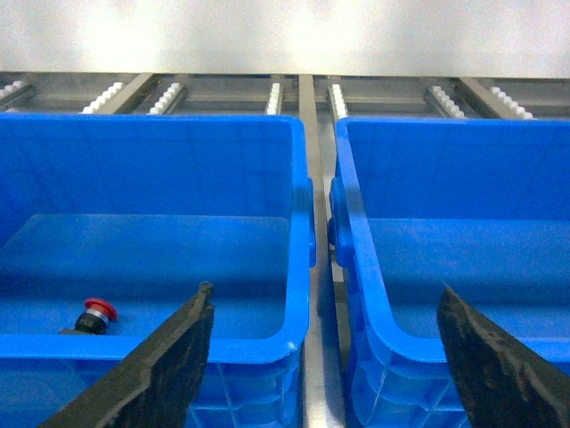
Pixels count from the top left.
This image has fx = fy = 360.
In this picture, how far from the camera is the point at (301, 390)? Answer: 33.5cm
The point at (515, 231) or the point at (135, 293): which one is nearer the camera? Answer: the point at (135, 293)
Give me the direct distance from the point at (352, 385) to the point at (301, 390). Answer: 4.9cm
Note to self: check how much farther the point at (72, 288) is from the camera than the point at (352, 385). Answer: 12.8cm
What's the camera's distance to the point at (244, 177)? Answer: 48.7cm
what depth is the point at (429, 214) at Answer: 53.0cm
